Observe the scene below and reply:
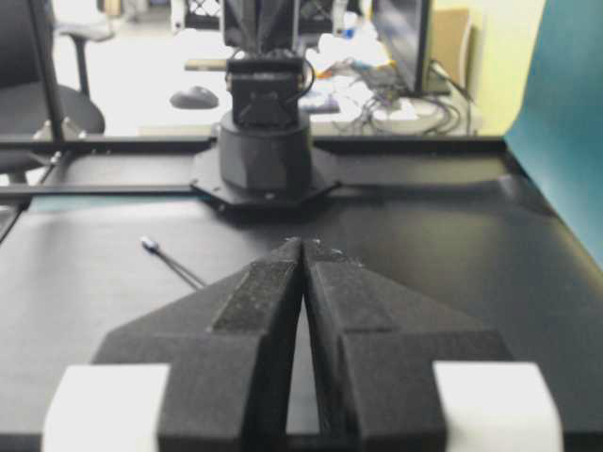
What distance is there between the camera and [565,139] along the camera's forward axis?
2.223 feet

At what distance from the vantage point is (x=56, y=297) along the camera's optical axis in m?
0.58

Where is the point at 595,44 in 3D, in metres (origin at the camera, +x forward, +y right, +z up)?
(0.607, 0.296, 0.189)

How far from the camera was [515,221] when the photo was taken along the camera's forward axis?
0.69 m

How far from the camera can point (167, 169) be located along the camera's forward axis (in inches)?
32.23

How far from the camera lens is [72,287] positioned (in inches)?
23.49

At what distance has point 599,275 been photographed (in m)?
0.60

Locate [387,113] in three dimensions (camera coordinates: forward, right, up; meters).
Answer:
(1.058, 0.155, 0.210)

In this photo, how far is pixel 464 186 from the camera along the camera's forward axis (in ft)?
2.53

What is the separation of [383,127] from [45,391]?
27.85 inches

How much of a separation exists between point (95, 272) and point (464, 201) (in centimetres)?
43.0

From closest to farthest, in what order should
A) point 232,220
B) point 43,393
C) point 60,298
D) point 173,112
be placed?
point 43,393 < point 60,298 < point 232,220 < point 173,112

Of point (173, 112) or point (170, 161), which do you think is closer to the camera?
point (170, 161)

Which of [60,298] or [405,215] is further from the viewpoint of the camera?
[405,215]

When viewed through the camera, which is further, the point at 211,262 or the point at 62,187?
the point at 62,187

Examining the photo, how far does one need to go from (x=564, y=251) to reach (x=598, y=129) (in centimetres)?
12.8

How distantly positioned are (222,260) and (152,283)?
76mm

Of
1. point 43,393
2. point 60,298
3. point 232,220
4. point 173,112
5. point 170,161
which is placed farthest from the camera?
point 173,112

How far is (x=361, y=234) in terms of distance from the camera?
2.216ft

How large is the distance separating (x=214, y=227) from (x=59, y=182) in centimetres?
24.3

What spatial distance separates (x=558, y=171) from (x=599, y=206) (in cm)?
9.2

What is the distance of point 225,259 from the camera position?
634 mm

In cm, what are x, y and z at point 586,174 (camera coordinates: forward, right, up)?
(63.8, 30.1, 6.3)
